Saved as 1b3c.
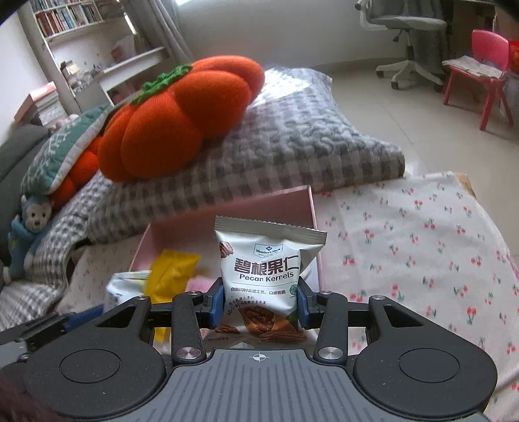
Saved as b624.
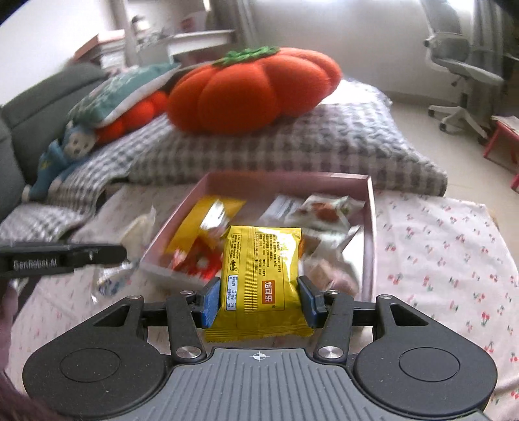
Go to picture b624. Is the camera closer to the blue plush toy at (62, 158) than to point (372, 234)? no
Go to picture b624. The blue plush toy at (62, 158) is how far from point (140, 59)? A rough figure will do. 106 cm
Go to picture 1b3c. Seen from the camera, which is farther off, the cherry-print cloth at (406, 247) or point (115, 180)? point (115, 180)
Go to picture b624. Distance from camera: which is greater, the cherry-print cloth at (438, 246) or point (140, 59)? point (140, 59)
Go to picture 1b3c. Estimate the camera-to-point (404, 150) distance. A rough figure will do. 84 cm
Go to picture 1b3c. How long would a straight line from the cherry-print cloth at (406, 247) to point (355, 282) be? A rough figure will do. 7 cm
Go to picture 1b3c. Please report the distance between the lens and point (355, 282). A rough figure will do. 24 cm
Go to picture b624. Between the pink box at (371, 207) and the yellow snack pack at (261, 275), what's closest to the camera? the yellow snack pack
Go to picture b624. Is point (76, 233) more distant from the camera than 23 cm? yes
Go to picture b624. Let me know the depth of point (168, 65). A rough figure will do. 68 cm
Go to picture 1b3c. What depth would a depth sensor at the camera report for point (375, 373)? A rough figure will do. 5 cm
